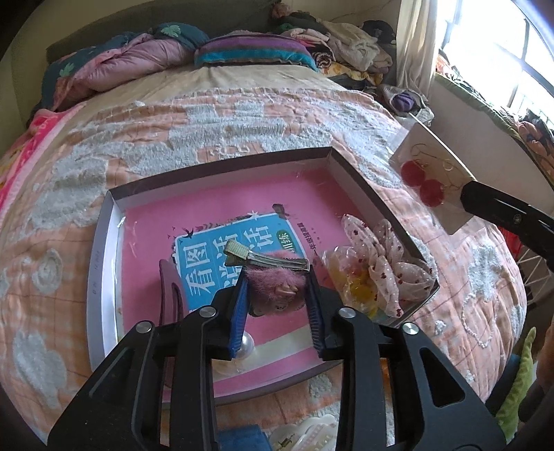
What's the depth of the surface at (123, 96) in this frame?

57.1 cm.

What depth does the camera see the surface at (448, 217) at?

9.8 cm.

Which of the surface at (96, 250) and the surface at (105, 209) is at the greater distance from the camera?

The surface at (105, 209).

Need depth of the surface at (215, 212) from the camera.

23.2 cm.

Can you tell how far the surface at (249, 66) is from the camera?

79.9 cm.

